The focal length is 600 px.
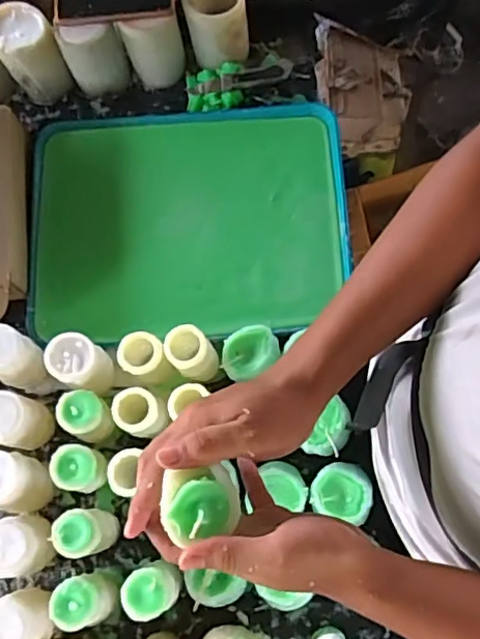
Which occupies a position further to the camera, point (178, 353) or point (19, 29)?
point (19, 29)

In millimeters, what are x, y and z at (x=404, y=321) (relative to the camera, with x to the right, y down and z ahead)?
(125, 2, 444)

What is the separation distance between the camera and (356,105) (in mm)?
1236

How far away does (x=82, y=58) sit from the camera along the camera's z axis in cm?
84.8

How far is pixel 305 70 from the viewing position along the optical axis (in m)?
0.921

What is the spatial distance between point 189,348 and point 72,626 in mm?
323

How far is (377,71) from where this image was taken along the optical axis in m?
1.283

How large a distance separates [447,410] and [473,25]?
1.654 m

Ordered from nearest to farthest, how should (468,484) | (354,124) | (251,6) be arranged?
(468,484) < (251,6) < (354,124)

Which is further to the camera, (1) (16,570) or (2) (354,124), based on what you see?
(2) (354,124)

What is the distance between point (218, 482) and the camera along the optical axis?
1.295 feet

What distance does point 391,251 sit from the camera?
1.469 ft

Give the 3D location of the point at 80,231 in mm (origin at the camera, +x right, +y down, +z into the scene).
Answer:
(-220, -122, 862)

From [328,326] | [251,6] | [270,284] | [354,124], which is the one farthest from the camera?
[354,124]

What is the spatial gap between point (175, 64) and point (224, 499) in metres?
0.710

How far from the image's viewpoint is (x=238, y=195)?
0.864 metres

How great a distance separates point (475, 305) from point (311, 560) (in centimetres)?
20.2

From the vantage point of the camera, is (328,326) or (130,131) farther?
(130,131)

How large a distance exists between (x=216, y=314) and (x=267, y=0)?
485 millimetres

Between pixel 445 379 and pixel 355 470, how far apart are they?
0.293 meters

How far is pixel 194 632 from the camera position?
27.56 inches

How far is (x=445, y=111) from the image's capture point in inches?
68.18

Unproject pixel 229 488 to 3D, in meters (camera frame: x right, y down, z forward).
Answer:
(-0.006, 0.113, 0.396)
